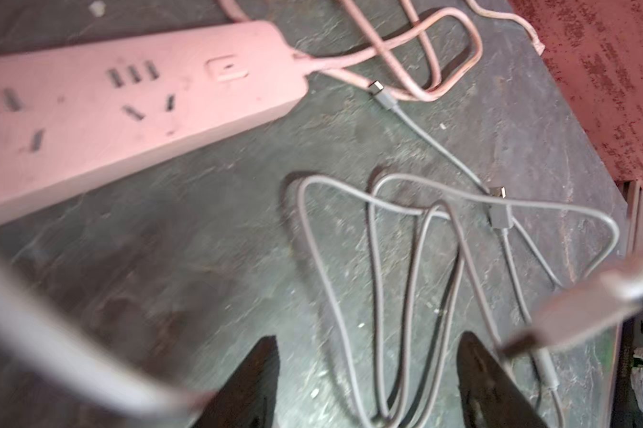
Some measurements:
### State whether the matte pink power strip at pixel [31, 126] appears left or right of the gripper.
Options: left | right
left

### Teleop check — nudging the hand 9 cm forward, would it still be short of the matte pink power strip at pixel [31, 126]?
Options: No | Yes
No

